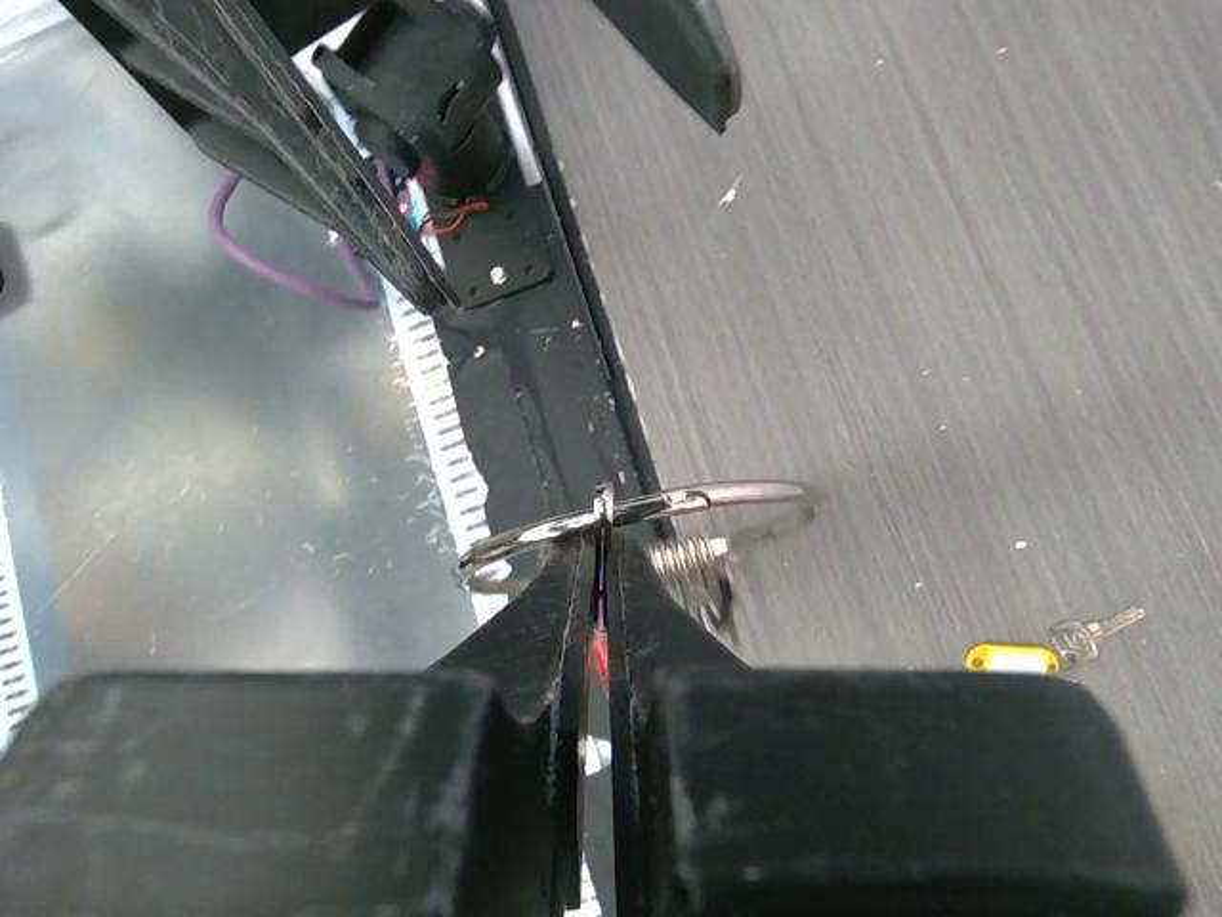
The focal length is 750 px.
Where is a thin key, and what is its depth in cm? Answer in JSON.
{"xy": [1075, 639], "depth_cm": 42.0}
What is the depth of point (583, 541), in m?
0.134
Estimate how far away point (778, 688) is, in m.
0.034
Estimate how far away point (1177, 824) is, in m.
0.403
